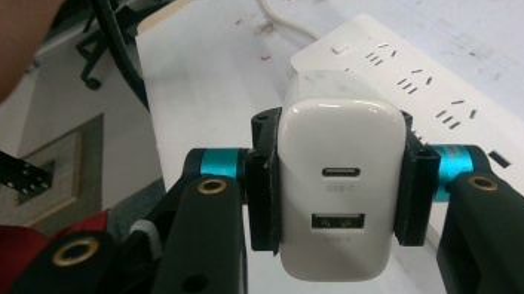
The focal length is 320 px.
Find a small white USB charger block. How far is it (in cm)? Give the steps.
Pixel: (340, 138)
Edges: (281, 176), (398, 176)
Size in the image = 398 − 281 = 117 px
Physical size ≈ 3.3 cm
Depth = focal length × physical size ÷ size in the image = 320 × 3.3 ÷ 117 = 9.0 cm
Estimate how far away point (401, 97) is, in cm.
23.2
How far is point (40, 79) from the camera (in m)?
1.800
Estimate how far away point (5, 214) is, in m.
1.236
